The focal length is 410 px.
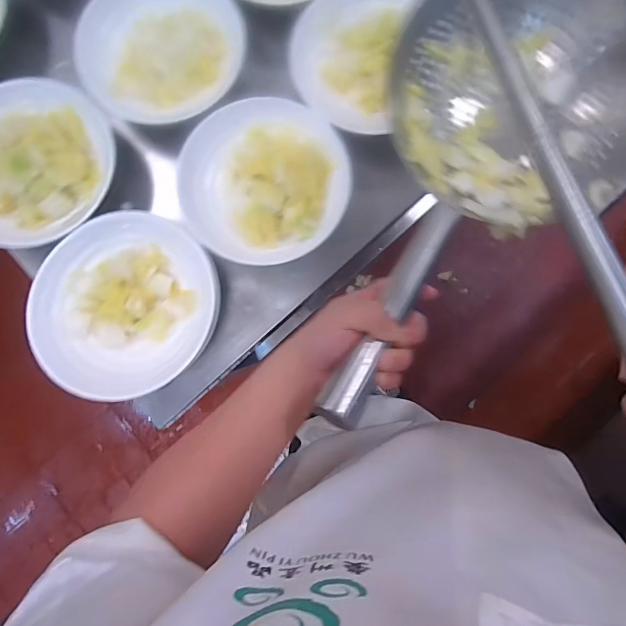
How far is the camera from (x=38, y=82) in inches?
21.33

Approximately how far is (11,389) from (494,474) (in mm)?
1554

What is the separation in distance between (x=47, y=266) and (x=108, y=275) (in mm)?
68

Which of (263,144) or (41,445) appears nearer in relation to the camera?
(263,144)

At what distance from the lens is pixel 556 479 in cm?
31.9

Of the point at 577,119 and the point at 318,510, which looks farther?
the point at 577,119

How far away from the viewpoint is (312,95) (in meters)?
0.550

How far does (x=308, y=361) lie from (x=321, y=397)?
0.148 ft

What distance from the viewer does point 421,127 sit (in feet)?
1.382

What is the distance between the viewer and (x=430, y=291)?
0.378m

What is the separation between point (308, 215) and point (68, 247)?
30.5 cm

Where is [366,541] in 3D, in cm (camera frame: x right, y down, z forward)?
(3.1, 12.6, 23.7)

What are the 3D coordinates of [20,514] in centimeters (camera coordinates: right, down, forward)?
(-93.5, 64.2, 144.6)

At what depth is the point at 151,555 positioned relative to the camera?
29.3 cm

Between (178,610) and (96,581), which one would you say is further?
(96,581)

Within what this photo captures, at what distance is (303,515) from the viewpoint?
264 millimetres

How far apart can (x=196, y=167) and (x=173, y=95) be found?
5.06 inches

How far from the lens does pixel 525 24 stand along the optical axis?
42.4cm

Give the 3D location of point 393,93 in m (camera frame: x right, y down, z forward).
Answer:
(0.084, -0.227, 0.406)

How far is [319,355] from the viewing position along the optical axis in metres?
0.361

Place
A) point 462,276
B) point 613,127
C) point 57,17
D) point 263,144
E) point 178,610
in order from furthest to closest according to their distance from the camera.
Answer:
point 462,276 > point 57,17 > point 263,144 > point 613,127 > point 178,610

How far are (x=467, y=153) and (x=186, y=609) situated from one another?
459 mm

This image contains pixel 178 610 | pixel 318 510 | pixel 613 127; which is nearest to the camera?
pixel 178 610
